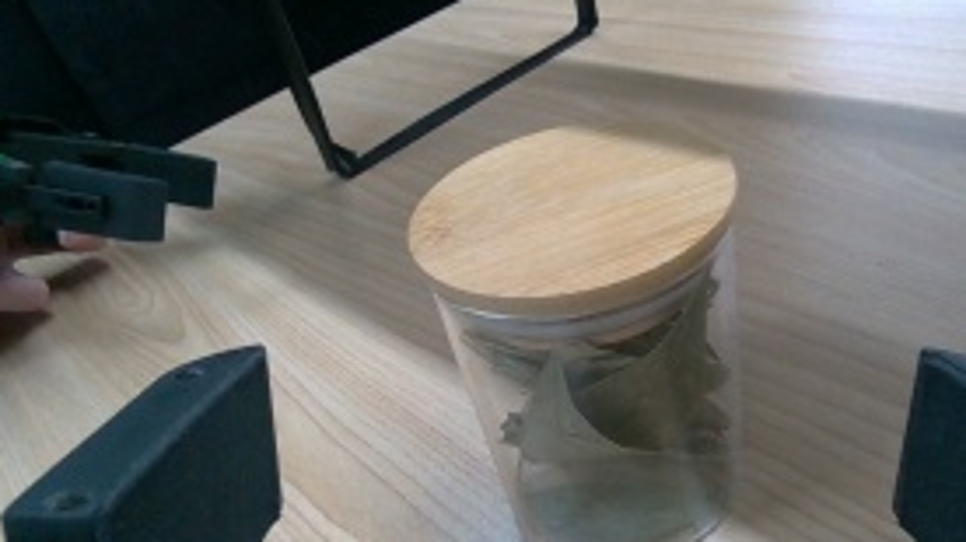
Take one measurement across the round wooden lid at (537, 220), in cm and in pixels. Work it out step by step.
Physical size ~ 6.5 cm
Edges: (414, 220), (729, 220)
Apparent size = 729 - 414 = 315 px
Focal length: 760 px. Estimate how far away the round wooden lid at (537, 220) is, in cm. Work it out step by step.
Depth = focal length * physical size / apparent size = 760 * 6.5 / 315 = 15.7 cm
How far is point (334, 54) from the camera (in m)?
1.32
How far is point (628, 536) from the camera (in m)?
0.18
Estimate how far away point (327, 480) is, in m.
0.23
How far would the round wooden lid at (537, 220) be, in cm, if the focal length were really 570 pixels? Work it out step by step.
Depth = focal length * physical size / apparent size = 570 * 6.5 / 315 = 11.8 cm
